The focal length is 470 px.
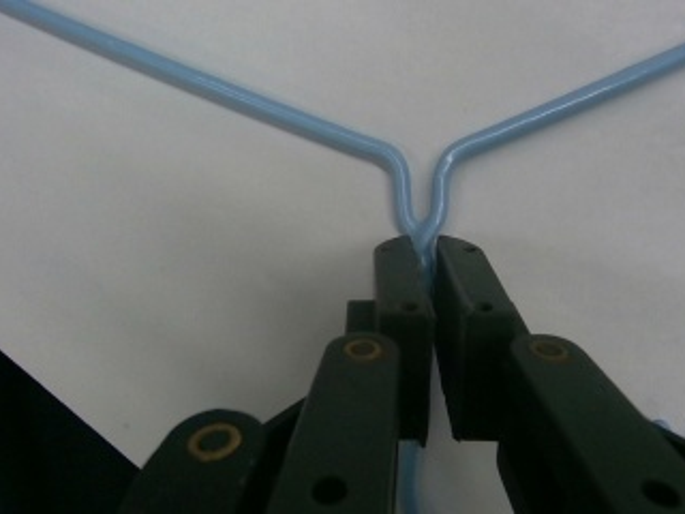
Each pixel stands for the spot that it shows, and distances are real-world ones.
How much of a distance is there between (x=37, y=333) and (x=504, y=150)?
128 mm

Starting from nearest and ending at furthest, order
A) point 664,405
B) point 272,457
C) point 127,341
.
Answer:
point 272,457 → point 664,405 → point 127,341

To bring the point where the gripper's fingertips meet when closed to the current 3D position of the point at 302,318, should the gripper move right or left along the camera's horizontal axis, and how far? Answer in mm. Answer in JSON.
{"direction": "left", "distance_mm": 28}

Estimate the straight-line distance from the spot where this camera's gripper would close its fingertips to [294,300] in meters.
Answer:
0.030

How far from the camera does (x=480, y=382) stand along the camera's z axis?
7.1 cm

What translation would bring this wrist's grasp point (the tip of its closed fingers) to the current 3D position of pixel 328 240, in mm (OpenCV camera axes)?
(-21, -10, 3)

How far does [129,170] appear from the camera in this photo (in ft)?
0.407

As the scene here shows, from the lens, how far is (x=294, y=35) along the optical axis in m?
0.117

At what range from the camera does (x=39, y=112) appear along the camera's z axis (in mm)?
129

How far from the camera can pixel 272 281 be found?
117mm

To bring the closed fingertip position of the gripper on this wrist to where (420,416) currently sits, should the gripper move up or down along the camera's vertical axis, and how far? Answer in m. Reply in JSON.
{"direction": "down", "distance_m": 0.019}

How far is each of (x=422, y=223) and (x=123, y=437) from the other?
0.094m

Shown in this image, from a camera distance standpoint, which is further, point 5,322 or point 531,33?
point 5,322

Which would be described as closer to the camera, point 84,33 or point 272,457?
point 272,457

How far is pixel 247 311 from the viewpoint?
0.118m

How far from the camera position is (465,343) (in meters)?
0.070

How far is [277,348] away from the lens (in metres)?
0.117

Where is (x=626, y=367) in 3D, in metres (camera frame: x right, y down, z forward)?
(0.065, 0.025, 0.102)

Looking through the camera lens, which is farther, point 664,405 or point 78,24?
point 78,24

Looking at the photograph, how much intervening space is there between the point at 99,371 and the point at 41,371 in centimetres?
1.6

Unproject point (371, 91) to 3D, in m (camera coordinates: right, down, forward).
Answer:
(0.007, -0.040, 0.113)

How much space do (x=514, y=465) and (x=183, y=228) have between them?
0.307 feet

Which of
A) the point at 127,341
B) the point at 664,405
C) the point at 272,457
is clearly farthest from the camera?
the point at 127,341

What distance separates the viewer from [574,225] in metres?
0.104

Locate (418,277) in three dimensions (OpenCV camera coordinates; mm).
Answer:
(14, 4, 82)

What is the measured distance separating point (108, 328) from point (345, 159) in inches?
2.95
